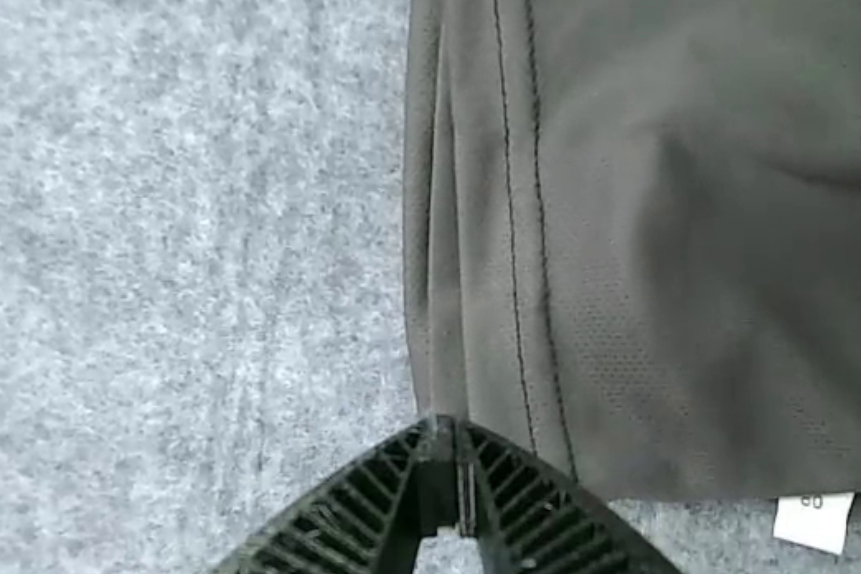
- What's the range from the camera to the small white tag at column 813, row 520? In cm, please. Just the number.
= 16
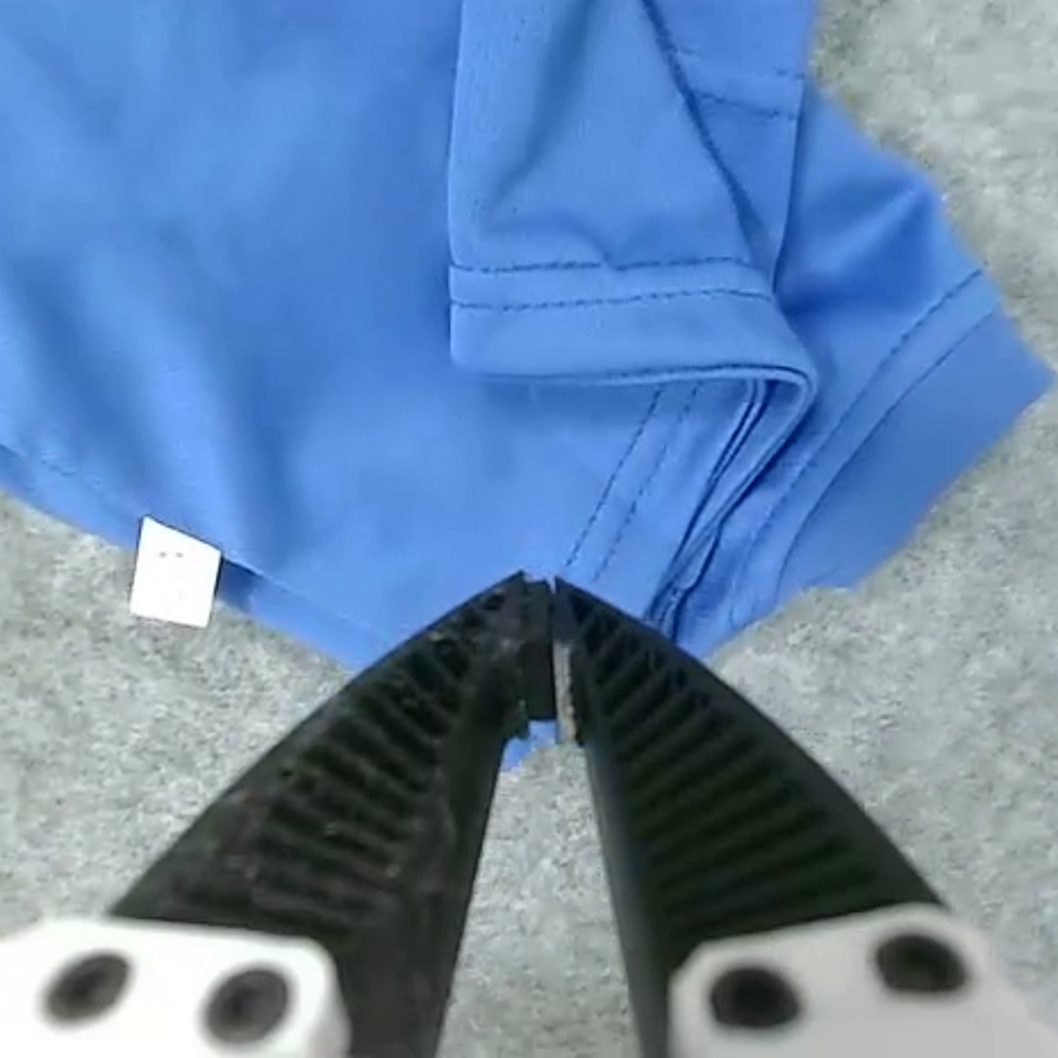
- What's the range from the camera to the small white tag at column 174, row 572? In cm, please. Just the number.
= 21
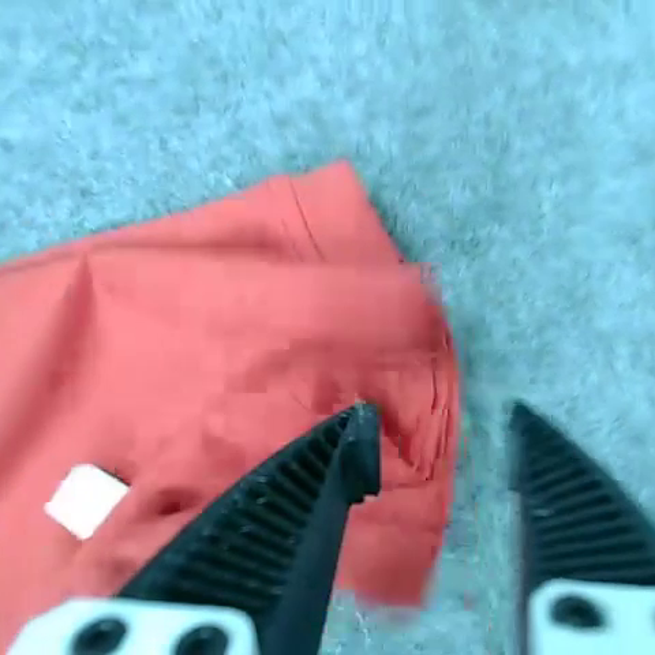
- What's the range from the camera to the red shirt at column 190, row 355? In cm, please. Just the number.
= 21
